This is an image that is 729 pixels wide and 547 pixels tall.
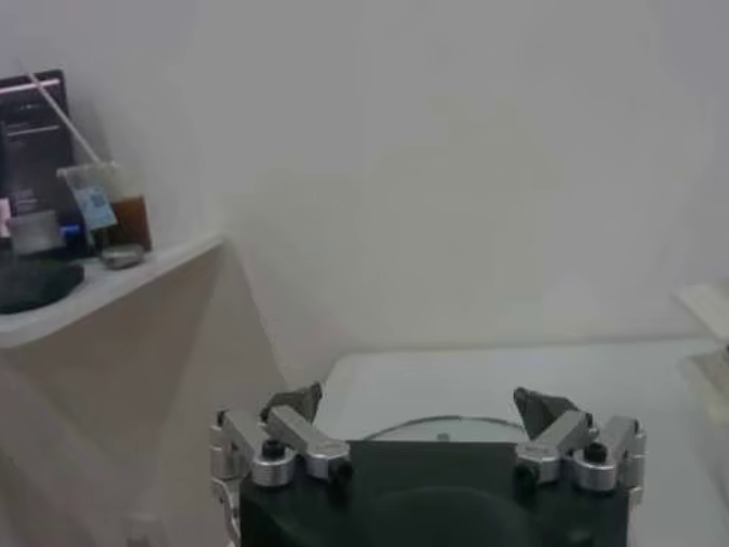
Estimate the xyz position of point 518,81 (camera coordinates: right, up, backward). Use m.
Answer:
(0.190, 0.235, -0.585)

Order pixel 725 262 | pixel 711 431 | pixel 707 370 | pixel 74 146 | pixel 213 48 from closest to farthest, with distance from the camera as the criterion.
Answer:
pixel 707 370, pixel 711 431, pixel 725 262, pixel 213 48, pixel 74 146

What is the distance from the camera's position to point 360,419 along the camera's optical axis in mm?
568

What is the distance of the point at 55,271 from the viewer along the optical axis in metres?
0.55

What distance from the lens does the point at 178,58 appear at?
27.58 inches

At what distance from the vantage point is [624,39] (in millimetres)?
540

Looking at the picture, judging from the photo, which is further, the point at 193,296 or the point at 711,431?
the point at 193,296

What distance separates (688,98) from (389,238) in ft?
1.33

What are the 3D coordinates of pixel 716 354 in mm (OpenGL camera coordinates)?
(255, -59, -332)

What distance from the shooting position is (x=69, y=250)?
0.75m

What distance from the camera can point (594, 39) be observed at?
0.55m

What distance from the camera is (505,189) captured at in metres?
0.63

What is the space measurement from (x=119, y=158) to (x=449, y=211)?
0.51 metres

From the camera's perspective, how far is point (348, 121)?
65.8 centimetres

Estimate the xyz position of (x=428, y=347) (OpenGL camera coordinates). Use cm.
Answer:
(9.6, -10.9, -72.0)

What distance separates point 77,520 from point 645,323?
3.886ft

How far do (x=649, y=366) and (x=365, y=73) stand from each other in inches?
19.97

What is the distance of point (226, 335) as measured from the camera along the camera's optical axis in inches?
32.31

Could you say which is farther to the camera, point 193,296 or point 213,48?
point 193,296

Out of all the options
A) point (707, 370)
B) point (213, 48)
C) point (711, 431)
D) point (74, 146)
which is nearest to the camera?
point (707, 370)

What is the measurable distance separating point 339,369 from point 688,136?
1.757ft

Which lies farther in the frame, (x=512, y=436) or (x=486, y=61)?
(x=486, y=61)

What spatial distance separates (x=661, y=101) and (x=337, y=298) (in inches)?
19.54
